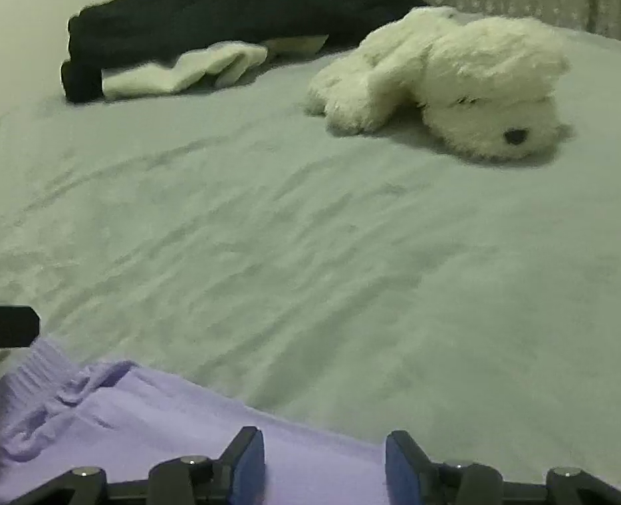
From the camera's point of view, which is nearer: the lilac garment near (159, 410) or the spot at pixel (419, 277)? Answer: lilac garment near (159, 410)
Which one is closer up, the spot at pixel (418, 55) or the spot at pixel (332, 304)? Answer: spot at pixel (332, 304)
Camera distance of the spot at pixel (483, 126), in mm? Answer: 369
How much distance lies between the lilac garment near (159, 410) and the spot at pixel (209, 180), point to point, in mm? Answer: 242
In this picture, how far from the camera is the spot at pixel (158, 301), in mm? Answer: 260
